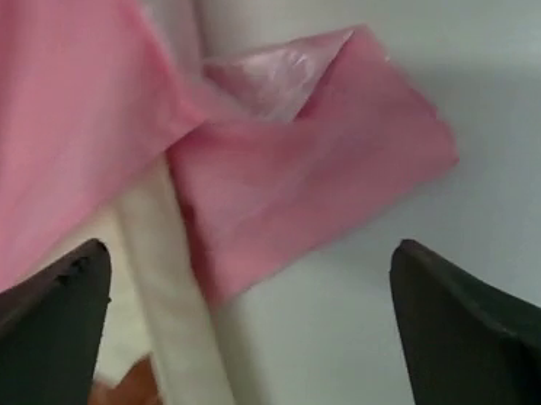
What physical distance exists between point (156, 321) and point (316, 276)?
0.256 feet

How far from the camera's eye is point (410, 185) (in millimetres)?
239

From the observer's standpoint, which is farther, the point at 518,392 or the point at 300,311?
the point at 300,311

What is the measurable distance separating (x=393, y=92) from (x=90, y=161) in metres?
0.128

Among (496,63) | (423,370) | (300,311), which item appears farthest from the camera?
(300,311)

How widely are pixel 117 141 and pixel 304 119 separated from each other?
3.20 inches

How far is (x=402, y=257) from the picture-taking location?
0.138 meters

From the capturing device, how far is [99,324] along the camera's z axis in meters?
0.139

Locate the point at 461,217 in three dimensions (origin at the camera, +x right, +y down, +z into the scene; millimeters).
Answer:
(77, 6, 233)

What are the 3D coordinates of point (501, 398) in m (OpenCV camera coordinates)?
(0.033, 0.028, 0.086)

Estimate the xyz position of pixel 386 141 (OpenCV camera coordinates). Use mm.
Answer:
(48, -26, 238)

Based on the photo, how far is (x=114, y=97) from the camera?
235mm

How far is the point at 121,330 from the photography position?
0.241 m

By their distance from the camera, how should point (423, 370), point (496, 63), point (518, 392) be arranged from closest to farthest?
point (518, 392), point (423, 370), point (496, 63)

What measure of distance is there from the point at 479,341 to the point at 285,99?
0.172 m

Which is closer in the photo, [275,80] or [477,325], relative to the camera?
[477,325]

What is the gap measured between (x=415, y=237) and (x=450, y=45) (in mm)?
80

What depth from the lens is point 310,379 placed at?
292 millimetres

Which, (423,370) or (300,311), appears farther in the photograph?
(300,311)

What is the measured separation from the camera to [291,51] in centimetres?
24.6

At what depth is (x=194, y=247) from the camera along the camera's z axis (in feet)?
0.952

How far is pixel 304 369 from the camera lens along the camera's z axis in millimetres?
293

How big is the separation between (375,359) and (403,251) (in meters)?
0.146
